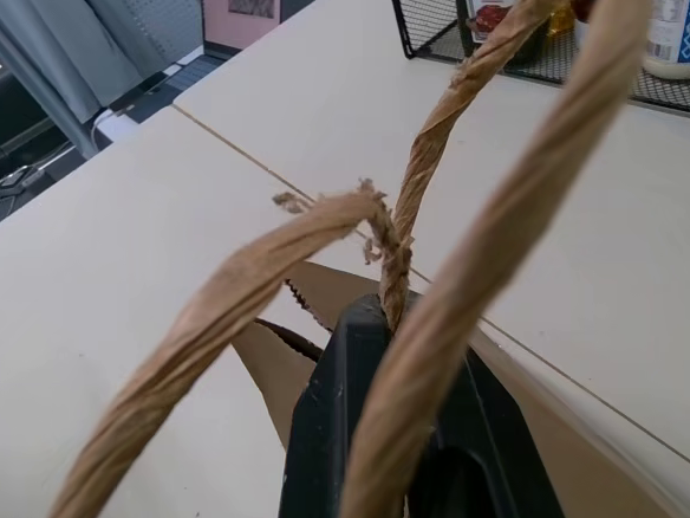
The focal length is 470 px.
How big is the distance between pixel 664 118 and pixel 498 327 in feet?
0.665

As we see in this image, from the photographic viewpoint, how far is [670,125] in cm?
32.0

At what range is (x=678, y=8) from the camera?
12.03 inches

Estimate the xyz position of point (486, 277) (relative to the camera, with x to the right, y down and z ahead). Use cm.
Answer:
(2.4, 0.3, 7.8)

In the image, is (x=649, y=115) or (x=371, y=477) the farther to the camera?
(x=649, y=115)

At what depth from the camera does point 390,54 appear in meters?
0.505

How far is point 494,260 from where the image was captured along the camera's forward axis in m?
0.077

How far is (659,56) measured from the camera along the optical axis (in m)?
0.333

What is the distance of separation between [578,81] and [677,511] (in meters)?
0.199

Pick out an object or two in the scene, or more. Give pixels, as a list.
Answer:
- cord handles (481, 265)

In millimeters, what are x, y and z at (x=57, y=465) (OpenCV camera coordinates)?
(-195, 140, 308)

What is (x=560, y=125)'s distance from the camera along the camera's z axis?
0.077 m

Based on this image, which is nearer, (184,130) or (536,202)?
(536,202)

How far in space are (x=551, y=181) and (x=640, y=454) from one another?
0.190 metres

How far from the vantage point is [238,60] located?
2.119ft

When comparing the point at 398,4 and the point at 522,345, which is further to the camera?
the point at 398,4

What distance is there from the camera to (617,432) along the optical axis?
0.701ft

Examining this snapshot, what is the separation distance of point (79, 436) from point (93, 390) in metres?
0.035
